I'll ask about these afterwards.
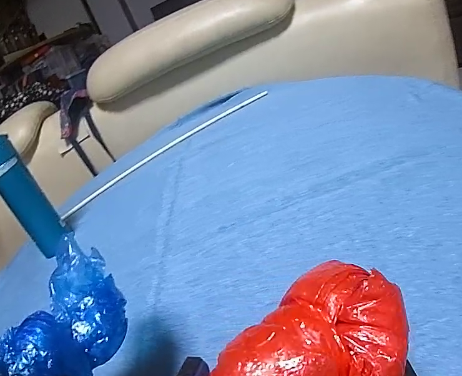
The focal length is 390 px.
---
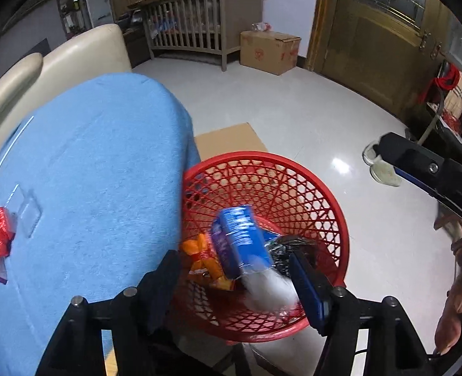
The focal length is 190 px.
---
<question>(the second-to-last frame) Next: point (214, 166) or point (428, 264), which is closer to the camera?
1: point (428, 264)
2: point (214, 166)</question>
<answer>1</answer>
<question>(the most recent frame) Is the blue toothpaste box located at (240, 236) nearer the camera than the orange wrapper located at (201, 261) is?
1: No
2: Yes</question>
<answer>2</answer>
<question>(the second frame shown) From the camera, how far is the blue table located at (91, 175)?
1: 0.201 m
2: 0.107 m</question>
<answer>1</answer>
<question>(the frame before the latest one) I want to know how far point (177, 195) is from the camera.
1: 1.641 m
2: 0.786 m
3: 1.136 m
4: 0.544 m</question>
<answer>4</answer>
